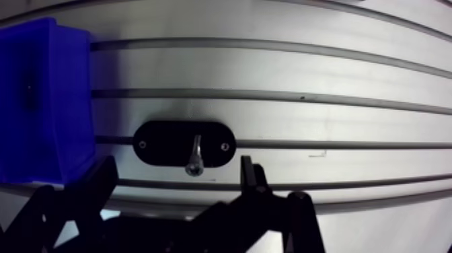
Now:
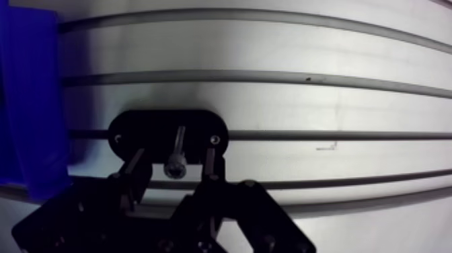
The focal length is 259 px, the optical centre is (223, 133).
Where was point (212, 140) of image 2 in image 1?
[222, 147]
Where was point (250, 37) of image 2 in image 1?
[255, 62]
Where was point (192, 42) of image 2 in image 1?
[207, 65]
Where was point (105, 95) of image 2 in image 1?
[130, 107]
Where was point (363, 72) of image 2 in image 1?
[349, 91]
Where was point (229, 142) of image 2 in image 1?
[236, 149]
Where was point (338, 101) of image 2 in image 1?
[327, 116]
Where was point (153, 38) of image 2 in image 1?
[174, 61]
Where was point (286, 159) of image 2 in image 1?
[283, 164]
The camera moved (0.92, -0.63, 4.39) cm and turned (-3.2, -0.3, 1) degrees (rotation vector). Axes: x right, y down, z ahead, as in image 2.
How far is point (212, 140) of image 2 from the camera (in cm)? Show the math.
In image 1: (222, 147)
Lens distortion: small
With the camera's turn undone = (222, 147) rotated by (3.2, 0.3, -1) degrees = (223, 133)
Shift in x = 223 - 212 = 11 px
Pixels from centre = 223 - 223 = 0 px
Depth = (focal length * move right - pixels from centre * move ahead) / shift = (259 * 0.92 - 0 * 4.39) / 11 = (238.28 - 0) / 11 = 238.28 / 11 = 21.7 cm
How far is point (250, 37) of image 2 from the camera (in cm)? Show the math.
In image 1: (255, 62)
Lens distortion: too large to triangulate
Estimated depth ≈ 19.1 cm
